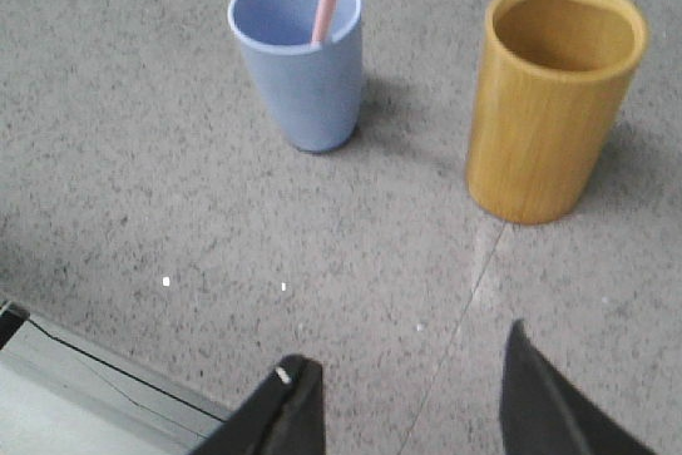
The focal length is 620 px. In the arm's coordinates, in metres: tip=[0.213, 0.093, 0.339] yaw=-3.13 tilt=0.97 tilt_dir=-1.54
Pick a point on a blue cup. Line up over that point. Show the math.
Blue cup: at (307, 83)
Where the gripper would land: below the picture
Error right in the picture ≈ -0.060 m
Error up in the picture ≈ 0.238 m
Picture right, in the arm's axes = (cos(yaw), sin(yaw)) = (cos(-3.13), sin(-3.13)) = (-1.000, -0.012)
Picture up, in the arm's axes = (-sin(yaw), cos(yaw)) = (0.012, -1.000)
Move = error right × picture right + error up × picture up = -0.060 × (-1.000, -0.012) + 0.238 × (0.012, -1.000) = (0.063, -0.237) m
New position = tip + move = (0.213, 0.093) + (0.063, -0.237) = (0.276, -0.144) m
Distance to move = √(0.063² + (-0.237)²) = 0.245 m
Lined up before moving (within 0.02 m)? 0.245 ≥ 0.02, so no
